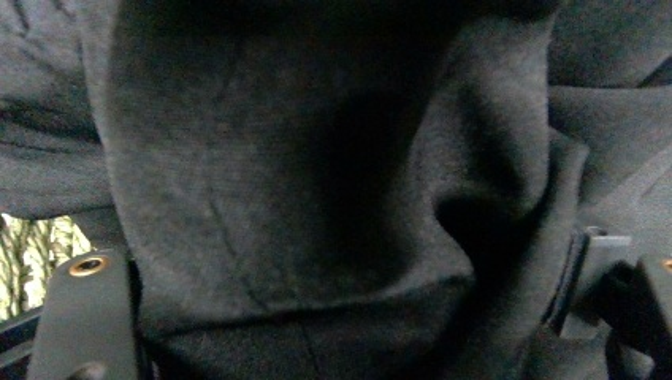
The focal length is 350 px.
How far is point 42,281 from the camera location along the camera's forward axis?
0.115 meters

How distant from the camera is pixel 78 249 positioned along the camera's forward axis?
0.103m

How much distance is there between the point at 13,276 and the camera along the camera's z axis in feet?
0.349

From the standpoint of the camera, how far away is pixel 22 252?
110 mm

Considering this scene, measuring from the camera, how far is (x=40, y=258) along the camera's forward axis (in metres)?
0.115

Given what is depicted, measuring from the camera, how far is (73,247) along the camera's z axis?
0.341 ft

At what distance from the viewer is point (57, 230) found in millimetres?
105

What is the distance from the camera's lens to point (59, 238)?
103 millimetres
